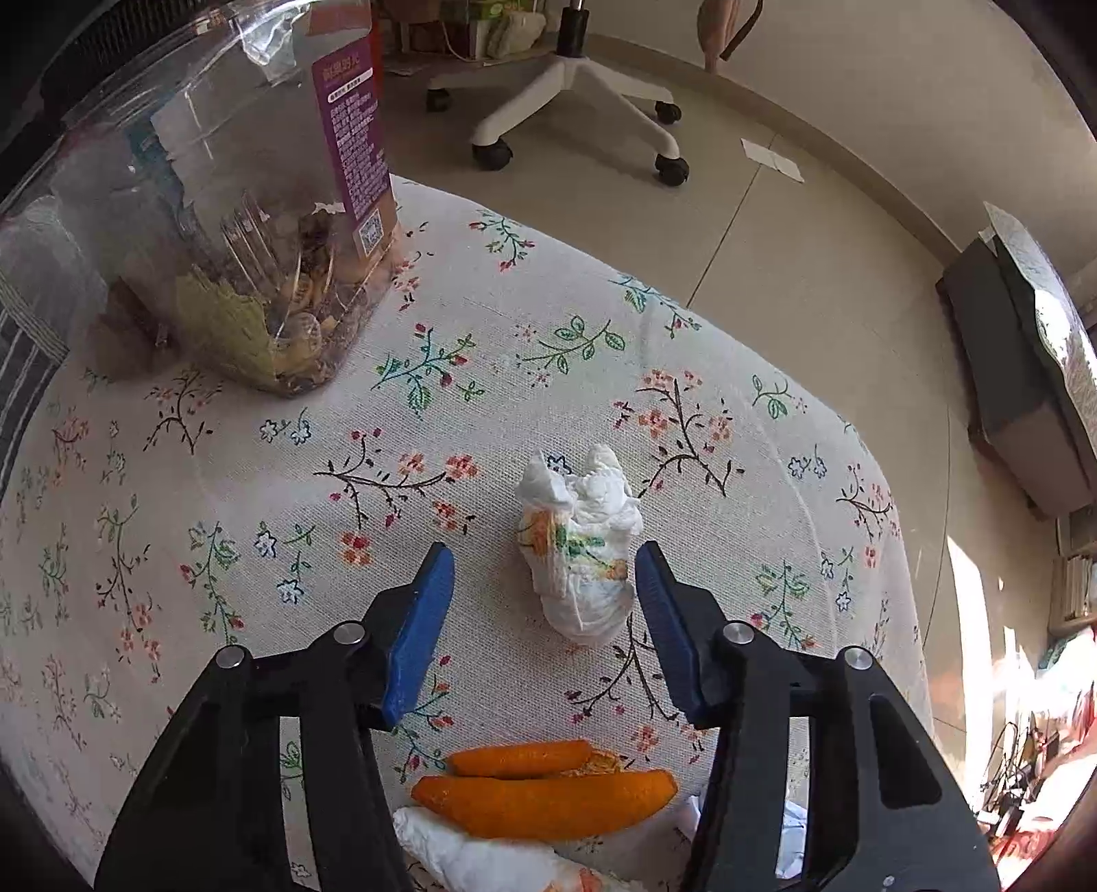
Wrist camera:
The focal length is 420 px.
**Question:** The crumpled printed tissue at (583, 549) — how wide is it in reality? [cm] Digits only.
**Answer:** 3.2

**Question:** What's the length of the vector from the crumpled printed tissue at (583, 549) to the orange peel at (542, 790)? [cm] Digits only.
**Answer:** 7.3

**Question:** depth from camera for the floral tablecloth at (275, 481)
[cm] Digits only.
**Answer:** 13.1

**Question:** depth of the crumpled printed tissue at (583, 549)
[cm] Digits only.
**Answer:** 11.2

